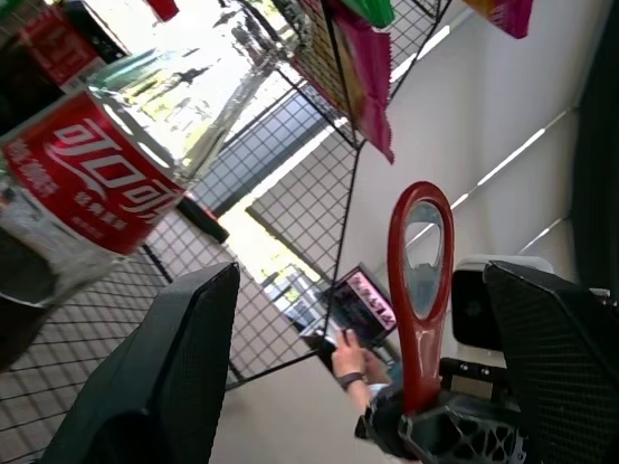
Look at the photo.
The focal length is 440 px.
<question>Can the camera see the opener right now? Format: JSON</question>
<answer>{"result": true}</answer>
